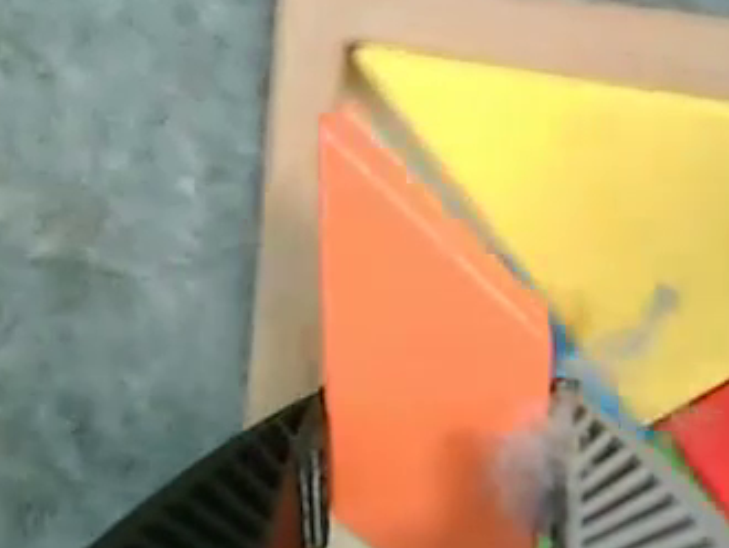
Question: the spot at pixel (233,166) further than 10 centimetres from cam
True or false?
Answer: true

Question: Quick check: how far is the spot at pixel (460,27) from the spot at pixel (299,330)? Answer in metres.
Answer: 0.051 metres

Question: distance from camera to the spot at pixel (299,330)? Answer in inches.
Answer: 5.9 inches

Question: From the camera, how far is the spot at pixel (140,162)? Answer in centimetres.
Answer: 15.6 centimetres

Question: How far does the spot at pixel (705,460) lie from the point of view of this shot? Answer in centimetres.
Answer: 14.4 centimetres

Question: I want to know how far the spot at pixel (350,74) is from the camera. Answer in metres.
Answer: 0.136 metres

